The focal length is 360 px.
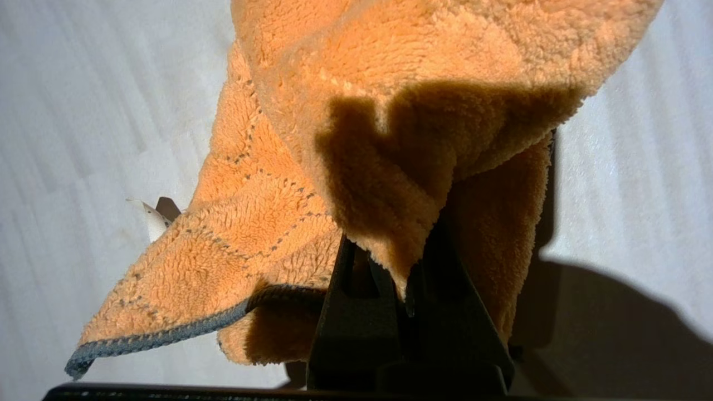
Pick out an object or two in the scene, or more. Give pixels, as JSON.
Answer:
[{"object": "cloth", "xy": [357, 111]}]

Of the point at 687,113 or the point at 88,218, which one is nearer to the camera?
the point at 687,113

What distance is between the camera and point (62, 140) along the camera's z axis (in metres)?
0.167

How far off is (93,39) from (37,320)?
0.141m

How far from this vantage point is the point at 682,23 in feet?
0.397

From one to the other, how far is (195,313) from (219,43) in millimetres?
109

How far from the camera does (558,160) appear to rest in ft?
0.435

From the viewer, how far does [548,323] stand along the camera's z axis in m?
0.144

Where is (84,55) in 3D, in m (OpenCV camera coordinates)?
(-0.122, -0.067, 0.161)

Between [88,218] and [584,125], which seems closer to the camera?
[584,125]

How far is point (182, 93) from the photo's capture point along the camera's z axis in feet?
0.507

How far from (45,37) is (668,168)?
0.855ft

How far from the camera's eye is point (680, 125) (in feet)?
0.409

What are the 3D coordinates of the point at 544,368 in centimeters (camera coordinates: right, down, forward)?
(7.6, 6.7, 14.7)

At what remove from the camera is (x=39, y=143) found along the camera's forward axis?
0.556 ft

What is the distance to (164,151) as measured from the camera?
0.522 feet

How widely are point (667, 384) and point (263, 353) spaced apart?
0.514 feet
